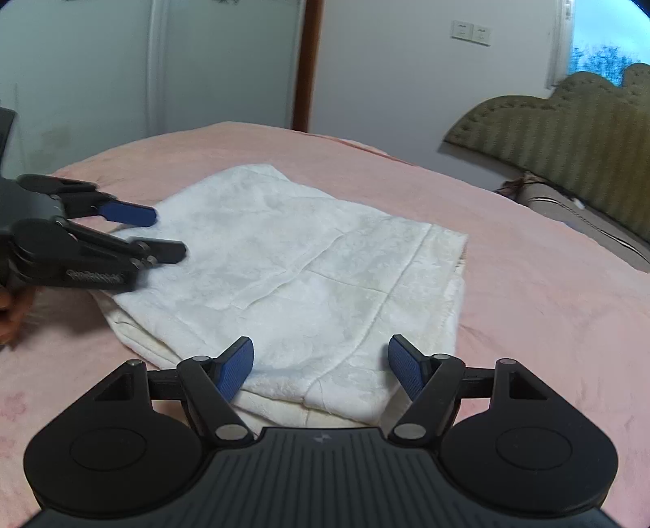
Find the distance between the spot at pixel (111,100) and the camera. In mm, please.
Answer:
621 mm
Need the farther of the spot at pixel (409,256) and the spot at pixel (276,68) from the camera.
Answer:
the spot at pixel (276,68)
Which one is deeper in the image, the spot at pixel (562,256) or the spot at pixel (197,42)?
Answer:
the spot at pixel (197,42)
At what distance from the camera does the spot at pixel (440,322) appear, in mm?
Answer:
166 mm
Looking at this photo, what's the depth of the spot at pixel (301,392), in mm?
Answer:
125 mm
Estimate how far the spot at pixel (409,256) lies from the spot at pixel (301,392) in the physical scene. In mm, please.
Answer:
123 mm
